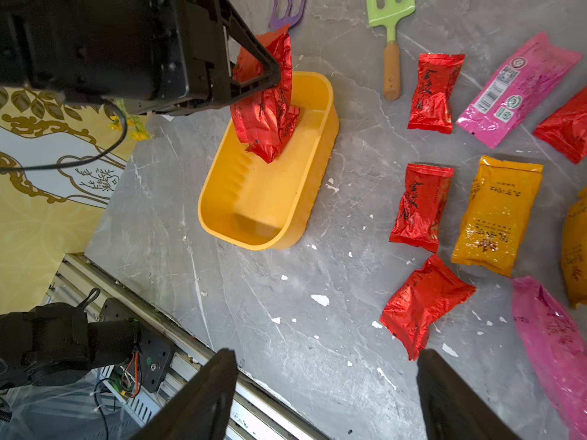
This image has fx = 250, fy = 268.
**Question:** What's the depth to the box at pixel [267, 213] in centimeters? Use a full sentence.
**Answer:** In camera coordinates, the box at pixel [267, 213] has a depth of 39.7 cm.

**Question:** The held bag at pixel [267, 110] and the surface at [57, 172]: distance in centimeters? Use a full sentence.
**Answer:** The Euclidean distance from the held bag at pixel [267, 110] to the surface at [57, 172] measures 58.0 cm.

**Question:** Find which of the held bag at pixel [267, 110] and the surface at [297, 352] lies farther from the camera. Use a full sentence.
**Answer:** Checking the held bag at pixel [267, 110] against the surface at [297, 352], the farther from the camera turns out to be the surface at [297, 352].

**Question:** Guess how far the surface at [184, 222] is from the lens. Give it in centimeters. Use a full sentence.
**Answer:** The surface at [184, 222] lies at roughly 48.2 cm from the camera.

